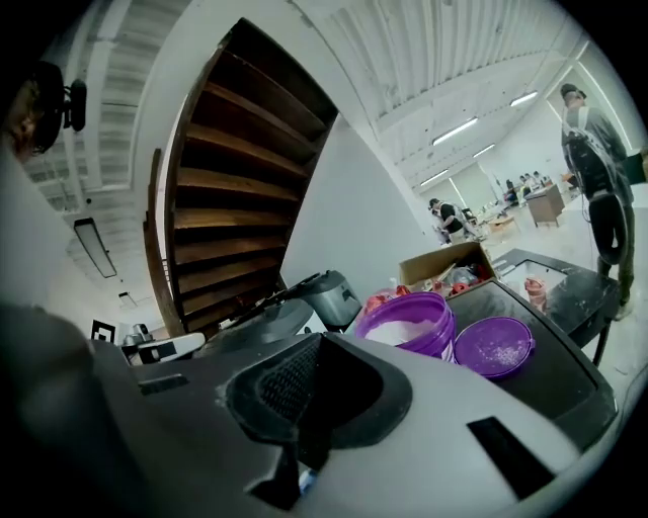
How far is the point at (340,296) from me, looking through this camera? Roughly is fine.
About 1.20 meters from the camera.
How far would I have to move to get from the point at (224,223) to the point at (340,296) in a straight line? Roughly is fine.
Best guess: 1.09 meters.
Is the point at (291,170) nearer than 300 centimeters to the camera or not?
yes
